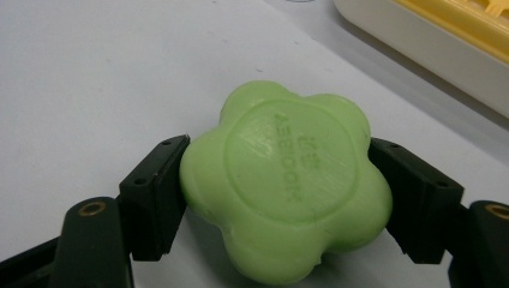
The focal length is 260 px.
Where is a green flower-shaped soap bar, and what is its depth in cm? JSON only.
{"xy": [283, 183], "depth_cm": 7.2}
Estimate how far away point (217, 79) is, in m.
0.13
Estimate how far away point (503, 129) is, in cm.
12.1
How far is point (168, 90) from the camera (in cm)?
12.3
